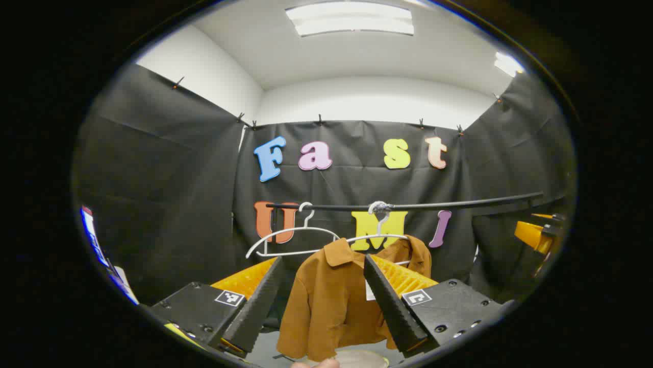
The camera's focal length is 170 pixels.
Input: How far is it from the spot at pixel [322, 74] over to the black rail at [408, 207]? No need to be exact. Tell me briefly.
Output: Straight-line distance, the spot at pixel [322, 74] to the black rail at [408, 207]: 2.6 meters.
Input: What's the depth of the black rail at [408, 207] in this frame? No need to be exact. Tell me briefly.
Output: The depth of the black rail at [408, 207] is 0.3 meters.
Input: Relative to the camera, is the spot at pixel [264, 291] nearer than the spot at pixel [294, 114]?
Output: Yes.
